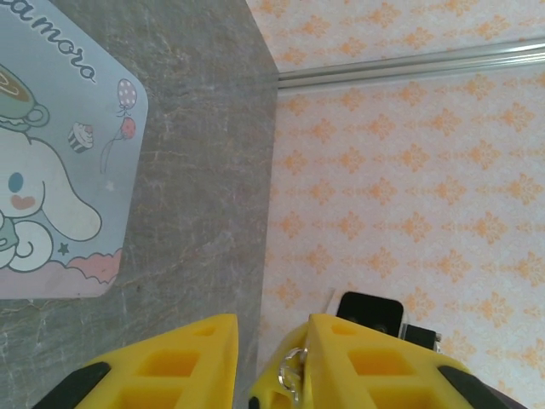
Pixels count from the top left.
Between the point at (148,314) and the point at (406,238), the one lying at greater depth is the point at (406,238).
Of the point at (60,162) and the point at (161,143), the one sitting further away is the point at (161,143).
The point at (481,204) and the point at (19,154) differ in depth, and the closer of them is the point at (19,154).
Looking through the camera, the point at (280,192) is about 74.3 centimeters away.
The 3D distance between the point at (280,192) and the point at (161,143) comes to 42.3 centimeters.
